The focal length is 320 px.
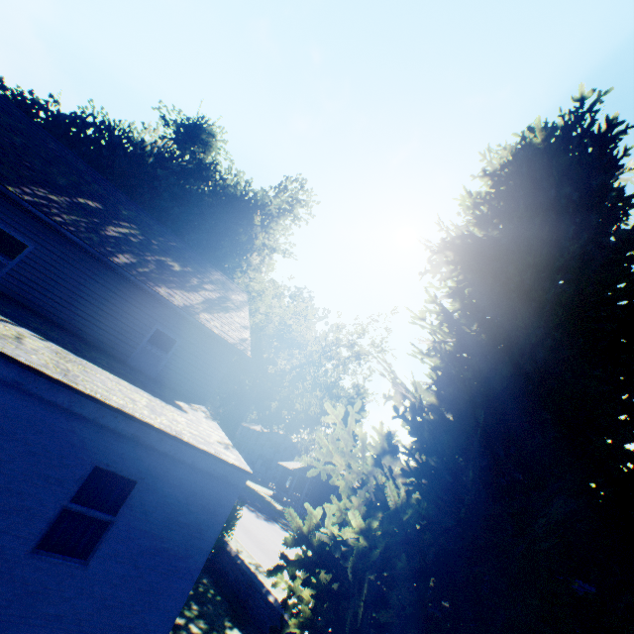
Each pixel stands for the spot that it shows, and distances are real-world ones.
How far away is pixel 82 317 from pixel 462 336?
35.7 ft

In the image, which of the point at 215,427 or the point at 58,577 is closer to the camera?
the point at 58,577

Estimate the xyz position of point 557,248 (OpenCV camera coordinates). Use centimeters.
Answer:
(568, -163, 750)

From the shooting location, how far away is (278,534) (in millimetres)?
22484

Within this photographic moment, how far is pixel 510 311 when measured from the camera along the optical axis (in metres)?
5.66

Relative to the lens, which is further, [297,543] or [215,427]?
[215,427]

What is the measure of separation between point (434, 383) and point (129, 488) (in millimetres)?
6308

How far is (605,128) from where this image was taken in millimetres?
7789

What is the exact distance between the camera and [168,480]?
645 cm

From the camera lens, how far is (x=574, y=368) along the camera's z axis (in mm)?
4559

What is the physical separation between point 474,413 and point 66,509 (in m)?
7.37

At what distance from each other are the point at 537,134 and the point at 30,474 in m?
11.8

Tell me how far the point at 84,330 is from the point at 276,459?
6263 cm

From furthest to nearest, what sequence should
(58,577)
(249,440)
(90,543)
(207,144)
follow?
(249,440), (207,144), (90,543), (58,577)

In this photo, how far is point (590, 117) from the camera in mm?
7922

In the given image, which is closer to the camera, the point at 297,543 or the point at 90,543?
the point at 297,543

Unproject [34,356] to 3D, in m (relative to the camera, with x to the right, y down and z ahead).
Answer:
(-5.12, 0.71, 5.74)

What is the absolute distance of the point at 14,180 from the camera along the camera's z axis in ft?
30.9

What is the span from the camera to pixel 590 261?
6770 mm

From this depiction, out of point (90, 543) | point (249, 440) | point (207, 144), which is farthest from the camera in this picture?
point (249, 440)

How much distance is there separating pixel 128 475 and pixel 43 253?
7.57 meters

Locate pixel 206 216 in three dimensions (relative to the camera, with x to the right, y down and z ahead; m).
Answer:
(-8.17, -7.44, 23.45)

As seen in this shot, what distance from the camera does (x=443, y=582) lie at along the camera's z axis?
4070mm
